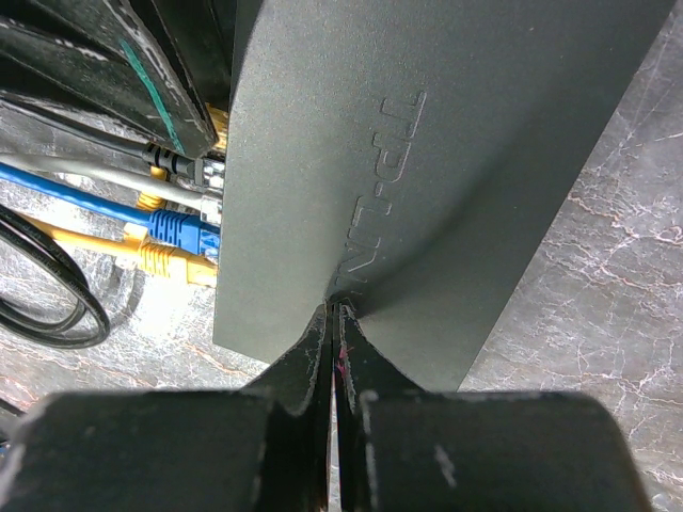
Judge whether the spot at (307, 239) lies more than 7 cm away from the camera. yep
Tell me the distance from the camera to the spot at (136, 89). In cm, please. 10.8
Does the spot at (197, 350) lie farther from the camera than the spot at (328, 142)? yep
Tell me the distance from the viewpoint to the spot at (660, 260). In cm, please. 13.9
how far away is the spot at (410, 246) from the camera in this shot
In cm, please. 13.1
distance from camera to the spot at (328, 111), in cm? 11.7
